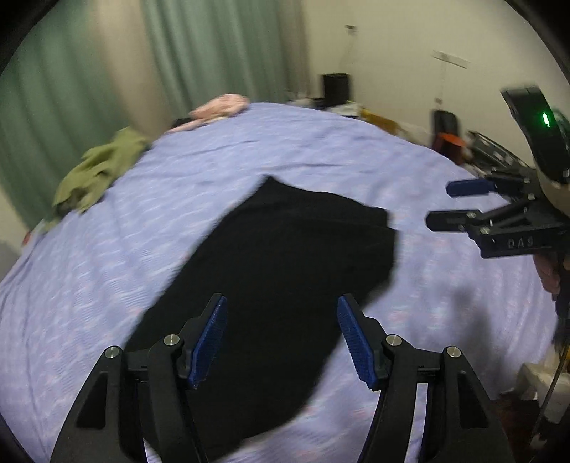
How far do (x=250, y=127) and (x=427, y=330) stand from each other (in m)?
0.832

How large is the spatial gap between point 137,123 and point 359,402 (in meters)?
2.013

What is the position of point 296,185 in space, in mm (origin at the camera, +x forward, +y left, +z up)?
(445, -28, 118)

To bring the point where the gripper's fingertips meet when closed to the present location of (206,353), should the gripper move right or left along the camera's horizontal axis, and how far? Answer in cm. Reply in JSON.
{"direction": "left", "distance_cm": 3.0}

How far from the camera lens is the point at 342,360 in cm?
22.1

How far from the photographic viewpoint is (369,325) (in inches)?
3.24

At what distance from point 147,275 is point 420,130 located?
6.542 feet

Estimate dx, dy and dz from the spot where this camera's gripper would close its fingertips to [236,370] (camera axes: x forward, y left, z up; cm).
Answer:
(7.8, 5.1, -10.8)

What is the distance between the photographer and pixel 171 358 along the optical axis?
6.1cm

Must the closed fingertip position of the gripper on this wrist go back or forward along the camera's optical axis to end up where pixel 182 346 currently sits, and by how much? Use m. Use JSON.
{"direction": "back", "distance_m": 0.062}

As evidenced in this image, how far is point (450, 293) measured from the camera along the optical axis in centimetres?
24.6

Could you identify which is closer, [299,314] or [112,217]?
[299,314]

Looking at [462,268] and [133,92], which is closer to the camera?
[462,268]

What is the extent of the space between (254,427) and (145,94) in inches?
79.48

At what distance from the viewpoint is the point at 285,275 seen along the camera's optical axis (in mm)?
293

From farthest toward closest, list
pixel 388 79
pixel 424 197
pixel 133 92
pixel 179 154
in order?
1. pixel 388 79
2. pixel 133 92
3. pixel 179 154
4. pixel 424 197

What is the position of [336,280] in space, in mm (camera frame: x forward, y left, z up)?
(277, -70, -50)

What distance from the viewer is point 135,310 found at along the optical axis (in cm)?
28.6

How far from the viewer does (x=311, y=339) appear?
0.749ft

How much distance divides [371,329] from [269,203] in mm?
341

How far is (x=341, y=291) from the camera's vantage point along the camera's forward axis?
0.868 ft

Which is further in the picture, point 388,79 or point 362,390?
point 388,79

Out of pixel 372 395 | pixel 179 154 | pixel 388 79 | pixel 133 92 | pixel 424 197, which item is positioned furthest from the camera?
pixel 388 79

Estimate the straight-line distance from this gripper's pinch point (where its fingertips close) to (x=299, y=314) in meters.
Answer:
0.130

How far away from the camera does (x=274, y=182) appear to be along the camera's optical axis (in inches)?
17.49

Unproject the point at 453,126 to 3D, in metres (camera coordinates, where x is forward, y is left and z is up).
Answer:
(1.220, -1.438, 0.969)

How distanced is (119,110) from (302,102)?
69.79 inches
